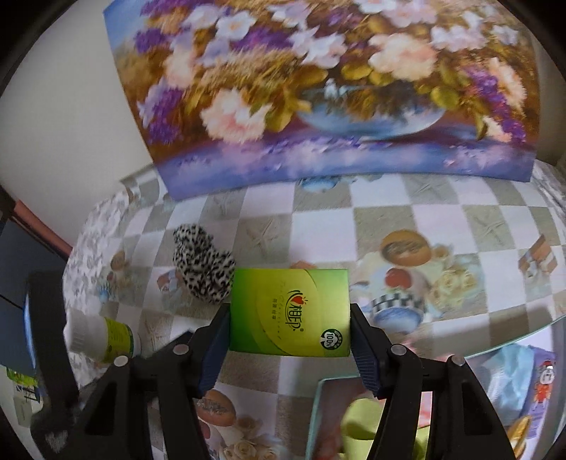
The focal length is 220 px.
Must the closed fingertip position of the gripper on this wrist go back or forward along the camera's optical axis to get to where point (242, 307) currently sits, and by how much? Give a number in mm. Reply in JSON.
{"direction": "back", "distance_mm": 20}

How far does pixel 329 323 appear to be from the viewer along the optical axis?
0.10 metres

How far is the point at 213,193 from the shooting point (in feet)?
0.99

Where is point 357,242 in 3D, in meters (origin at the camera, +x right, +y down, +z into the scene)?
(0.069, -0.007, 0.205)

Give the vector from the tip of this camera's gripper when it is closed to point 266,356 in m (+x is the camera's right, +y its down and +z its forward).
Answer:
(-0.020, 0.059, 0.048)

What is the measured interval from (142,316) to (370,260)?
286mm

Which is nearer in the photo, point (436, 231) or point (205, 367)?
point (205, 367)

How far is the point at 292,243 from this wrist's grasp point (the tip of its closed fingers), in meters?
0.10

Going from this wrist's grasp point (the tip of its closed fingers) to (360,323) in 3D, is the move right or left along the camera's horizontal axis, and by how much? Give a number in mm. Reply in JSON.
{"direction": "right", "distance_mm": 33}

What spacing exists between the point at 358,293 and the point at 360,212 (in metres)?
0.09

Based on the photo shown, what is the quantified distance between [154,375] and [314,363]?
13.5 cm

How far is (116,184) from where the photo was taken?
0.43m

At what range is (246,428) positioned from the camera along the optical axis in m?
0.15

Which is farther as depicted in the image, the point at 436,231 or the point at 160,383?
the point at 436,231

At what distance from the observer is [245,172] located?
0.27 meters

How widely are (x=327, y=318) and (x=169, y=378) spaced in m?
0.08

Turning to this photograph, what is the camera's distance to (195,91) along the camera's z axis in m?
0.19

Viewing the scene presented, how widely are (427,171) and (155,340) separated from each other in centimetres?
39.4

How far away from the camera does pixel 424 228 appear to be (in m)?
0.19

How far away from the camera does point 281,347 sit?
0.10 metres

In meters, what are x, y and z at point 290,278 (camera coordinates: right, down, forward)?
(0.002, 0.015, 0.112)

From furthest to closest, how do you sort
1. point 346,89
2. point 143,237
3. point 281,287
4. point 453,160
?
point 143,237 > point 453,160 > point 346,89 > point 281,287

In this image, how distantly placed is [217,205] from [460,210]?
1.021 ft

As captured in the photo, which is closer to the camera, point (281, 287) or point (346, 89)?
point (281, 287)

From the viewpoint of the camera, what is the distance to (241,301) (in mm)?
110

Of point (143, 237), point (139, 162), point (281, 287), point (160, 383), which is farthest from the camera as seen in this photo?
point (139, 162)

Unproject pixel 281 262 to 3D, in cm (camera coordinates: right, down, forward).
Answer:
(-0.6, 1.3, 21.8)
